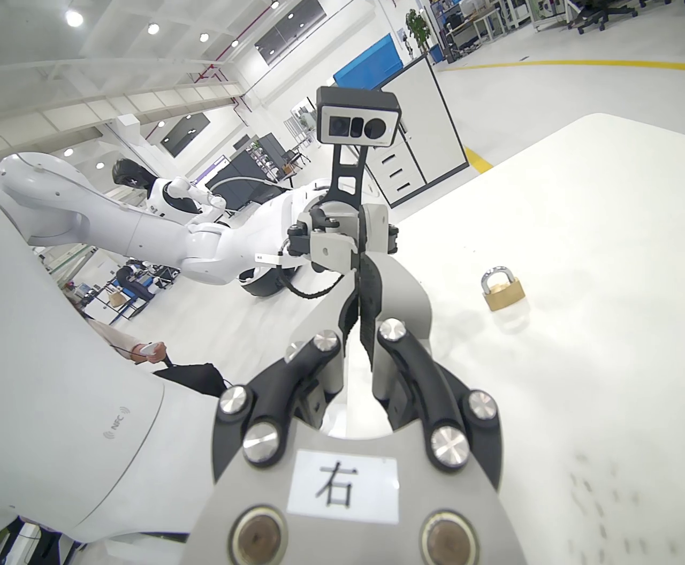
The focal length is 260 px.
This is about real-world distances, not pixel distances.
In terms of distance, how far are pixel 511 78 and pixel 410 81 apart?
2.290 meters

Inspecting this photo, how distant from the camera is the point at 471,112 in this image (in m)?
3.017

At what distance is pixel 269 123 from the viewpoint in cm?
579.5

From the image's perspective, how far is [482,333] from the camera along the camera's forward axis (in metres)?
0.319

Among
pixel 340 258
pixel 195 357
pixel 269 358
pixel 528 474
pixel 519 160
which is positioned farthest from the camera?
pixel 195 357

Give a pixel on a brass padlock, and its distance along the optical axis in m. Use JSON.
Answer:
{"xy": [502, 292], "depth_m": 0.312}

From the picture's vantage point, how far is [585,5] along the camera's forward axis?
2.792 metres

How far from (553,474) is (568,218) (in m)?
0.323

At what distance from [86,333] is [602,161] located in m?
0.799

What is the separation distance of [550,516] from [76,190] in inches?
27.57

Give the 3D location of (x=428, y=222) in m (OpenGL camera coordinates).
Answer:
(0.178, 0.100, -0.570)

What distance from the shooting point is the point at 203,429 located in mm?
365

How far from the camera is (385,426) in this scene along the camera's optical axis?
0.312 metres

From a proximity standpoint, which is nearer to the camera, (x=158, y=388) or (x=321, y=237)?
(x=321, y=237)

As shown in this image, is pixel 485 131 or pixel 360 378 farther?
pixel 485 131

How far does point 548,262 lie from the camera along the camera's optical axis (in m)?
0.330

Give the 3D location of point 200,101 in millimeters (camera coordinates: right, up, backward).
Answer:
(-3156, 3550, -5254)

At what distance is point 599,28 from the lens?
265.8 centimetres
